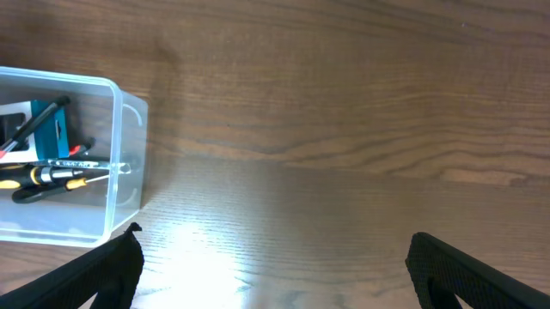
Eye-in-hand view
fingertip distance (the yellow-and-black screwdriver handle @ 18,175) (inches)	16.9
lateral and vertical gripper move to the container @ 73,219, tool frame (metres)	0.290 to the left, then 0.182 down
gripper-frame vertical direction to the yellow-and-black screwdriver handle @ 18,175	down
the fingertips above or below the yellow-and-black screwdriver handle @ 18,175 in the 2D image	below
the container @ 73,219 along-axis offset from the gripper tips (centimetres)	25.0
